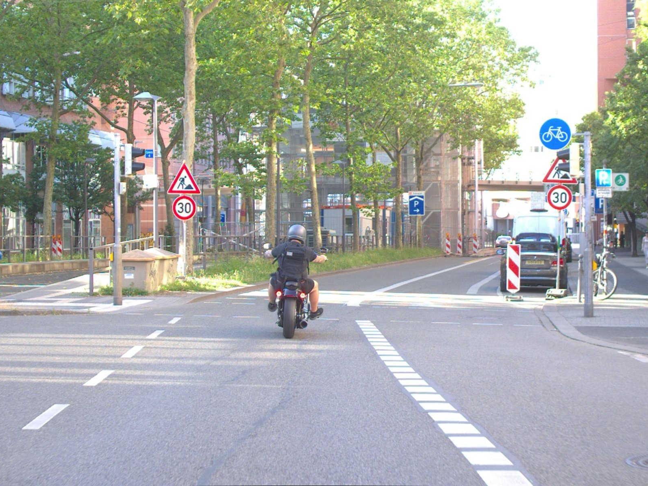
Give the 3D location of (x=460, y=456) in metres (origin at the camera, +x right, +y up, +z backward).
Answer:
(0.88, -1.36, -8.95)

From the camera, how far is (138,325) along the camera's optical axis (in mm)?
21364

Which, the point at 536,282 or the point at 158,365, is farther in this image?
the point at 536,282

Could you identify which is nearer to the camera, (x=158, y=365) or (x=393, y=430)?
(x=393, y=430)

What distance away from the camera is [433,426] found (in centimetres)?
1042

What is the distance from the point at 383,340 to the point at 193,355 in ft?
11.5

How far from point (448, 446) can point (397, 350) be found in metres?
7.93

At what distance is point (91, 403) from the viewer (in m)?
11.6

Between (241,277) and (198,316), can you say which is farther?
(241,277)

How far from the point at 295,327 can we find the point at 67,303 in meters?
9.51

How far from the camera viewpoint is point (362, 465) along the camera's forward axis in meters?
8.57

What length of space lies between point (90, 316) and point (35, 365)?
807 centimetres

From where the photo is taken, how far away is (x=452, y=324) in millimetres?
22980

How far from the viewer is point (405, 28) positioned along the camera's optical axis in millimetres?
55708

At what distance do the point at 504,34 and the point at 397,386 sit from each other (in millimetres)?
67413

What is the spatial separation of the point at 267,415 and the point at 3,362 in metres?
5.19

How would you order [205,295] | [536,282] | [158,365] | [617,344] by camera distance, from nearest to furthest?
[158,365] → [617,344] → [205,295] → [536,282]

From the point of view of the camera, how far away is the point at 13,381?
43.6ft

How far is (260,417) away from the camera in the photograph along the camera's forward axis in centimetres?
1085

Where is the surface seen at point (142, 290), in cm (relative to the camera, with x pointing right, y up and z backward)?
(-390, -101, -2975)

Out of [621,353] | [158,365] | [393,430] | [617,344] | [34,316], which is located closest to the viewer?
[393,430]

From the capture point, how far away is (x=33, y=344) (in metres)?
17.6

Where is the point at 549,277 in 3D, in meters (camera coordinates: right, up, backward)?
(5.80, -0.89, -35.72)
